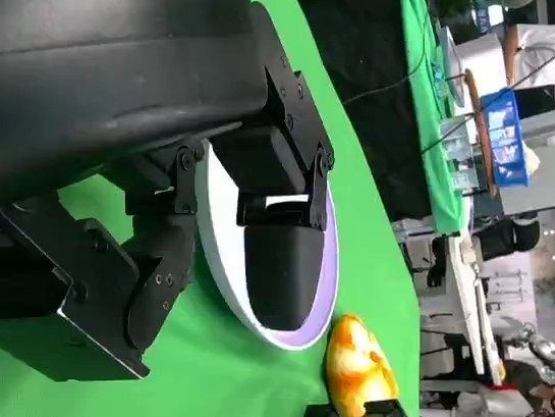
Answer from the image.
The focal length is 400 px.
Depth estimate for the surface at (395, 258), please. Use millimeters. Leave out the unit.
672
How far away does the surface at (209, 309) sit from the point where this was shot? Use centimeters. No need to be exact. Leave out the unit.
23
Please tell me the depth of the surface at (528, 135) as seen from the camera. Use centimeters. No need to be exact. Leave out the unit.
148
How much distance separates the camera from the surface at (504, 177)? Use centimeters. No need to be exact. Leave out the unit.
102
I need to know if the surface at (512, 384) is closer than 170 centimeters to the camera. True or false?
False
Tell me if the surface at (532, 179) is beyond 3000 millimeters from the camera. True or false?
False
